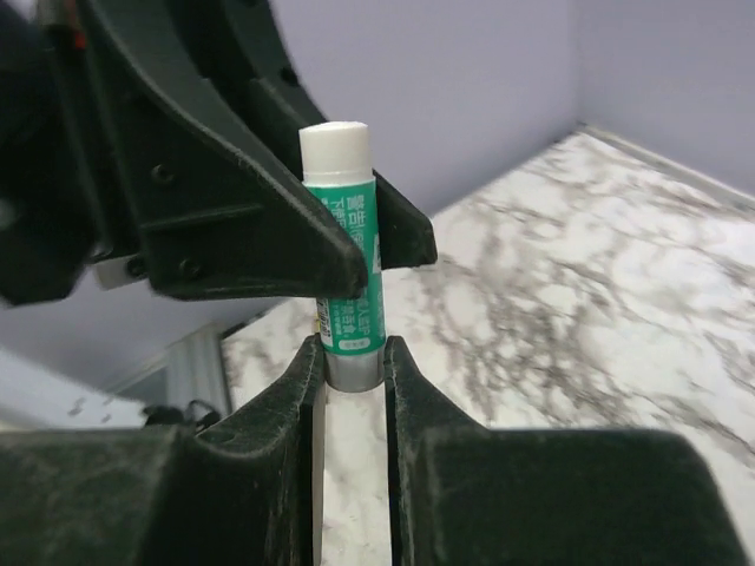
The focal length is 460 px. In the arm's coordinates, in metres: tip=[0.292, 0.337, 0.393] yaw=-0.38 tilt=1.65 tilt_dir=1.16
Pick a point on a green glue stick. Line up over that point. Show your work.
Green glue stick: pixel (336, 159)
Going straight down, the gripper lands at: (362, 346)
Gap right in the picture ~ 0.016 m (as if seen from straight overhead; perspective puts the point's pixel left of the landing spot)
Gap up in the picture ~ 0.009 m
Picture right, in the arm's axes = (cos(yaw), sin(yaw)) = (cos(-0.38), sin(-0.38)) = (0.929, -0.371)
Picture up, in the arm's axes = (-sin(yaw), cos(yaw)) = (0.371, 0.929)
Move = gap right * picture right + gap up * picture up = 0.016 * (0.929, -0.371) + 0.009 * (0.371, 0.929) = (0.018, 0.002) m
Goal = tip + move = (0.292, 0.337) + (0.018, 0.002) = (0.310, 0.339) m
Distance to move = sqrt(0.018**2 + 0.002**2) = 0.018 m
Lined up to begin with (within 0.02 m)? 0.018 < 0.02, so yes
